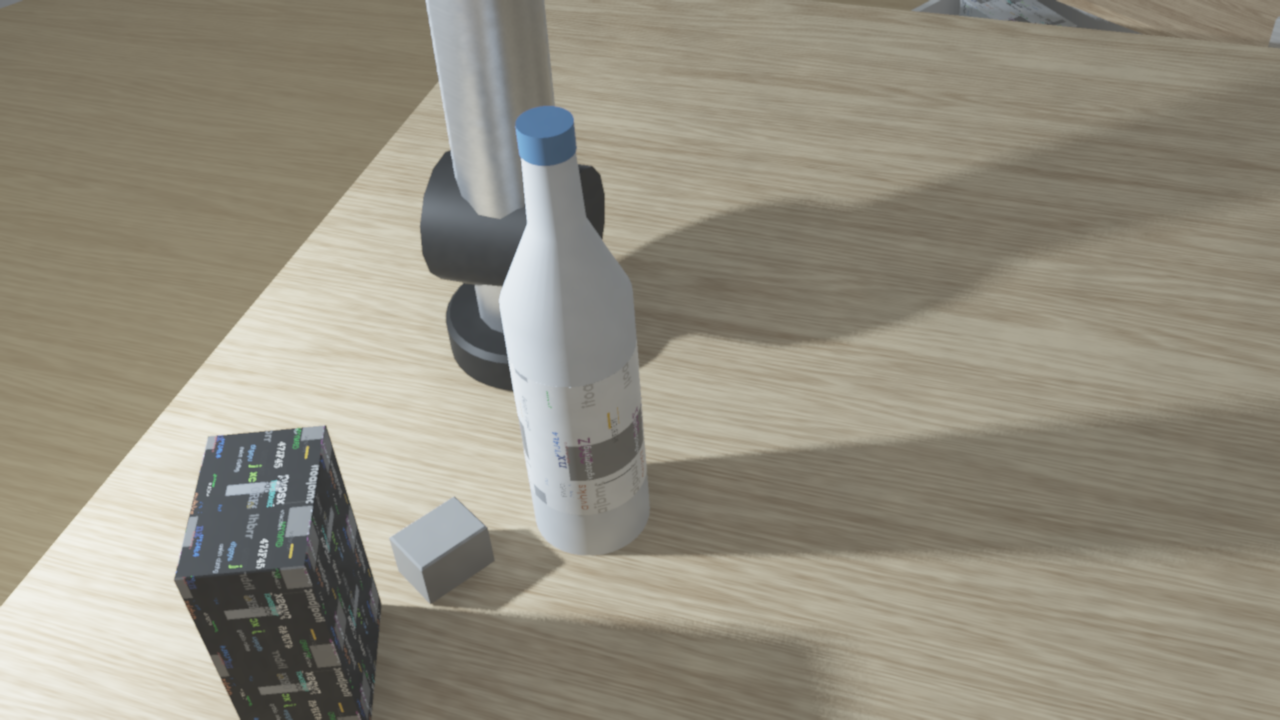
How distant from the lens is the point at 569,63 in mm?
1307

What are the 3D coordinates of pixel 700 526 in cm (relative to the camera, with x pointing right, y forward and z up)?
(4.0, 85.5, -10.9)

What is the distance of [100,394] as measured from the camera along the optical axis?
6.450 ft

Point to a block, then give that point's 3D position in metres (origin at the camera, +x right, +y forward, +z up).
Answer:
(442,549), at (-0.122, 0.807, -0.117)

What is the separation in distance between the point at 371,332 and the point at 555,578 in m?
0.29

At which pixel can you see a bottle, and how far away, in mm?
[573,355], 726 mm

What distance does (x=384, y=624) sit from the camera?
0.81 m

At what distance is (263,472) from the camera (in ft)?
2.27

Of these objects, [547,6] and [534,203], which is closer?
[534,203]

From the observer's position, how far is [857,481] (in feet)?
2.88

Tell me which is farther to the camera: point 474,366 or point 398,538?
point 474,366

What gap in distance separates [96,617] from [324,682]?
21.2 cm

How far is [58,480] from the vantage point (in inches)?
72.37

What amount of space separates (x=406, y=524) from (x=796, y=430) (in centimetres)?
27.5

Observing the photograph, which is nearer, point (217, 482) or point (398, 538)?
point (217, 482)

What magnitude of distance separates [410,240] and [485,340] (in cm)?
19.4

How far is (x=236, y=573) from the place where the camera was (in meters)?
0.64

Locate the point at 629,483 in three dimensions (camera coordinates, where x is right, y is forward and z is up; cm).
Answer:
(-0.7, 81.4, -7.7)

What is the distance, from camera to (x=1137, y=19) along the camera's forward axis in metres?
1.41
